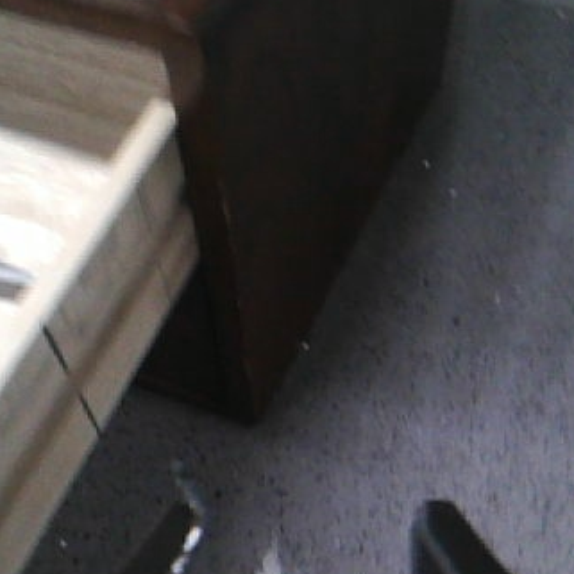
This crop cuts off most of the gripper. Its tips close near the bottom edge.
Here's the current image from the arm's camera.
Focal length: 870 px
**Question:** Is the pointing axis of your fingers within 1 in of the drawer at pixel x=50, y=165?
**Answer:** no

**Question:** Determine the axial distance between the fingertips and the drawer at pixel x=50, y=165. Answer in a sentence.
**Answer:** For the fingertips to be even with the drawer at pixel x=50, y=165, the arm must advance 7.8 in.

